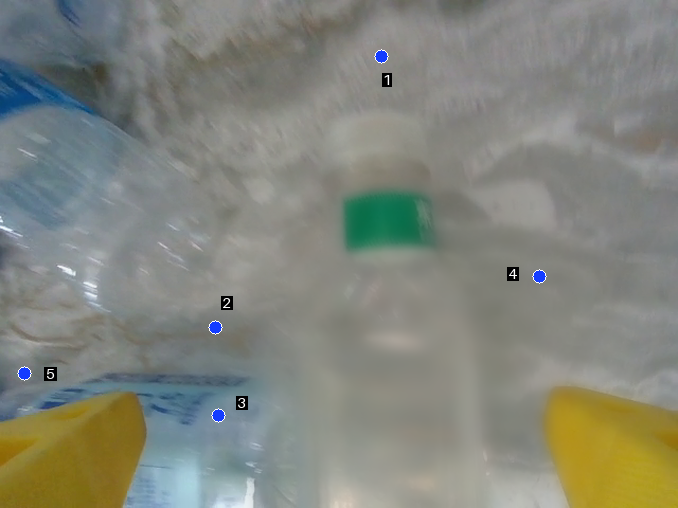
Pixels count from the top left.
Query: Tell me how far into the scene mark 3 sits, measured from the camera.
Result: The depth is 0.143 meters.
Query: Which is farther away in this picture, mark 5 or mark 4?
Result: Probably mark 5.
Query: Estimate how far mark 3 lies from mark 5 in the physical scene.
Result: Roughly 0.146 meters in a straight line.
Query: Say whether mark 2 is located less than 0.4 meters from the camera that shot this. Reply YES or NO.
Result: YES
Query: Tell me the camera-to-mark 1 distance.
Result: That's 0.178 meters.
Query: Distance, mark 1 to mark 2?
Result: Just about 0.142 meters.
